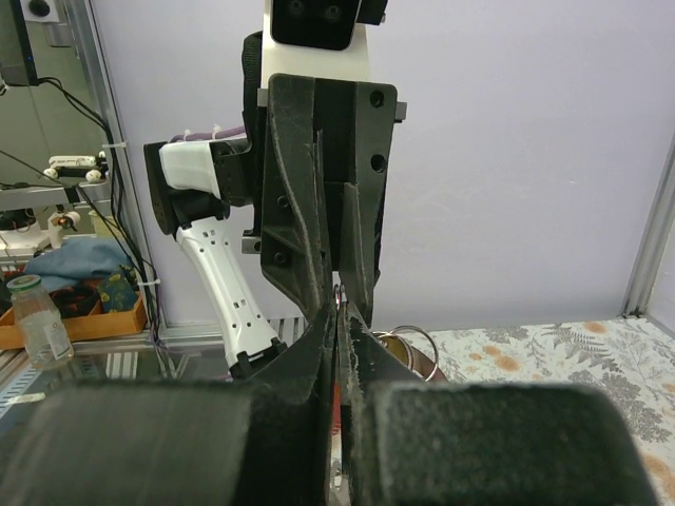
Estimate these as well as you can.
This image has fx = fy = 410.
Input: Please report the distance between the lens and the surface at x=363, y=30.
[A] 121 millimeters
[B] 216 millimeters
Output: [B]
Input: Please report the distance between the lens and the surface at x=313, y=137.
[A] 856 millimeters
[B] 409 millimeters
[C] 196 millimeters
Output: [C]
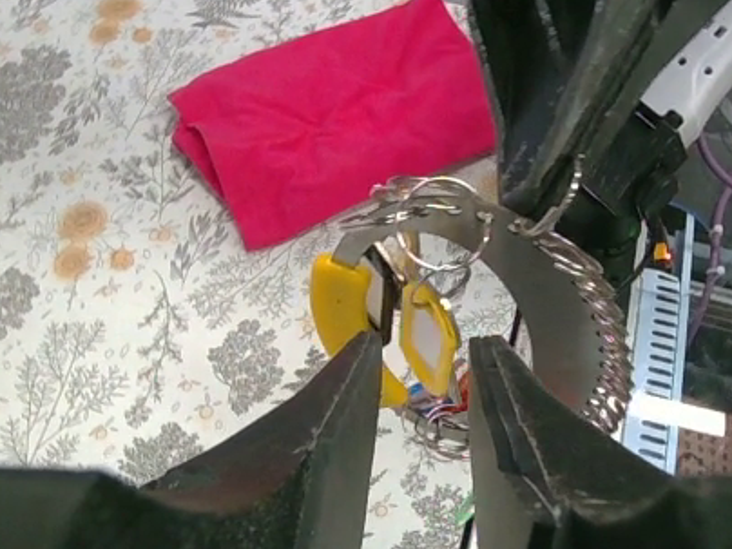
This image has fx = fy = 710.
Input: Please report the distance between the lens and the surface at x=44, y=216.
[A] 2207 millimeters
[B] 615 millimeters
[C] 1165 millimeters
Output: [B]
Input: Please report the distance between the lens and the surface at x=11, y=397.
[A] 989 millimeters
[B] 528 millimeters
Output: [B]
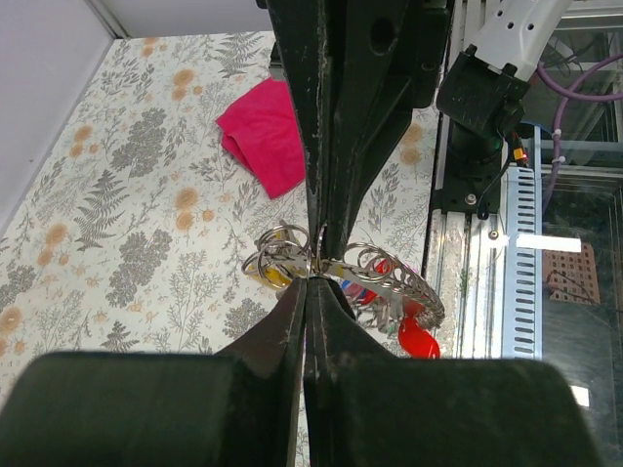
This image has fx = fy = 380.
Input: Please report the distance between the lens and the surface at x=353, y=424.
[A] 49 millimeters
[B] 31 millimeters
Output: [B]
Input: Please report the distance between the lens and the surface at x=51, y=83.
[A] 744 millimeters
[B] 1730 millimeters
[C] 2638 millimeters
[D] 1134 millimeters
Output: [A]
